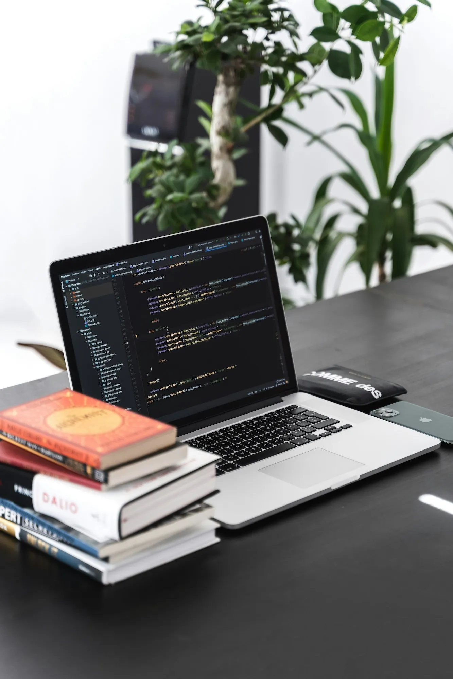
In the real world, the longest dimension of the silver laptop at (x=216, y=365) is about 0.42 m.
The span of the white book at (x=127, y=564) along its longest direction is 0.20 m.
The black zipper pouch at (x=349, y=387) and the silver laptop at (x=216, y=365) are 0.19 m apart.
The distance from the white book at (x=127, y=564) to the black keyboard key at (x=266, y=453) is 0.27 m.
